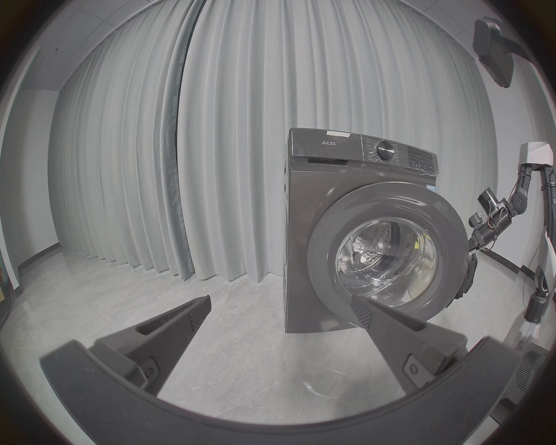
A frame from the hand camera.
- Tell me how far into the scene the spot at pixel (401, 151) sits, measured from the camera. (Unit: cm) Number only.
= 37.9
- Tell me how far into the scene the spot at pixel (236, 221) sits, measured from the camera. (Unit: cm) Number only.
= 94.5
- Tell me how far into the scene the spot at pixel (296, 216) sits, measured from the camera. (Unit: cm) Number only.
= 45.0
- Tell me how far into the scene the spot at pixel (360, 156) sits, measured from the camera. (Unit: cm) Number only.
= 38.4
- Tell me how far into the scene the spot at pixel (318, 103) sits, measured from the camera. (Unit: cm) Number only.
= 71.4
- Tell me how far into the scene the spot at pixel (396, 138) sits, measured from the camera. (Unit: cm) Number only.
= 75.7
